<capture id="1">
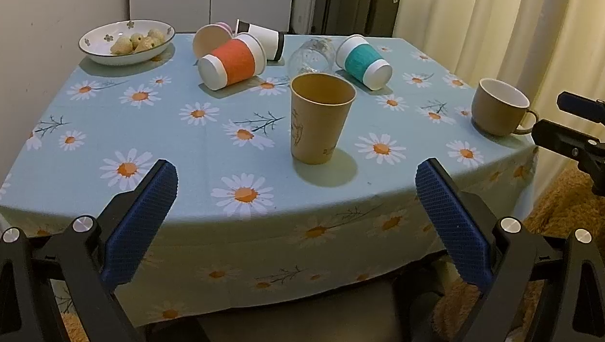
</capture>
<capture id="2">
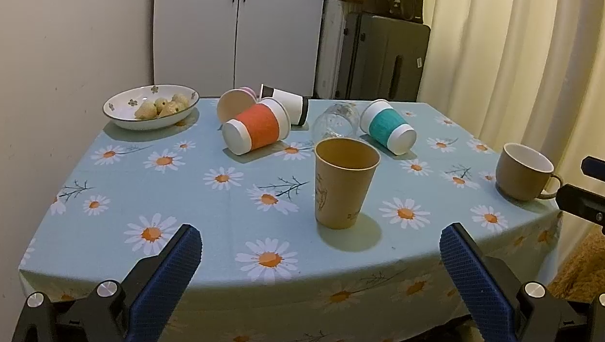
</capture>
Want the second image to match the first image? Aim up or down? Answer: down
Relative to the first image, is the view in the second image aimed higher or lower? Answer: higher
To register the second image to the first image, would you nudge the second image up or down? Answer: up
